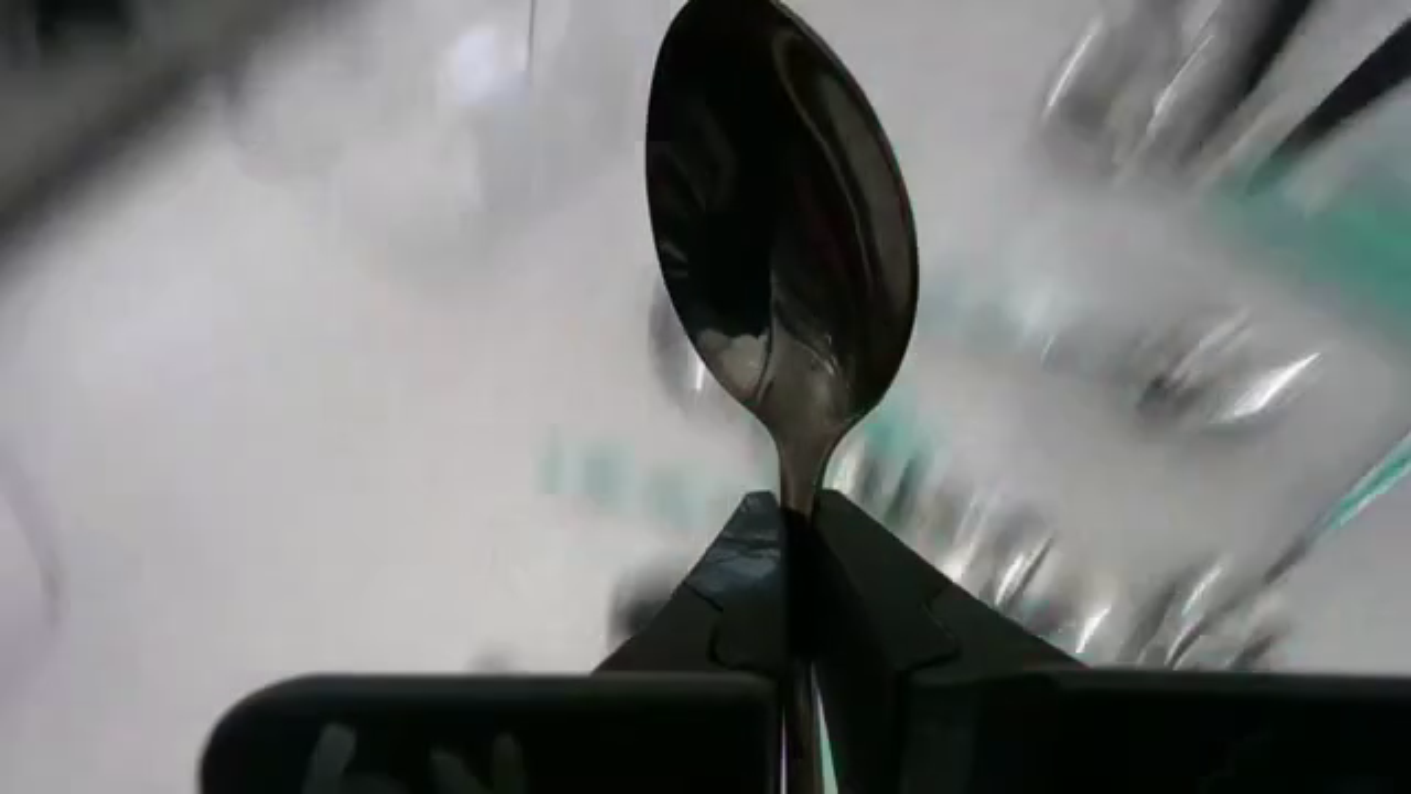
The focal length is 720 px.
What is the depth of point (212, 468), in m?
0.335
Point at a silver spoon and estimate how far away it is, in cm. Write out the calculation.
Location: (777, 190)
Edge pixels: (682, 321), (915, 248)
Span in pixels = √((915 - 682)² + (321 - 248)²) = 244 px
Actual span ≈ 3.1 cm
Depth = focal length · actual span / span in pixels = 720 · 3.1 / 244 = 9.1 cm
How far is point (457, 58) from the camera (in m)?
0.408
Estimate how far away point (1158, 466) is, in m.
0.258
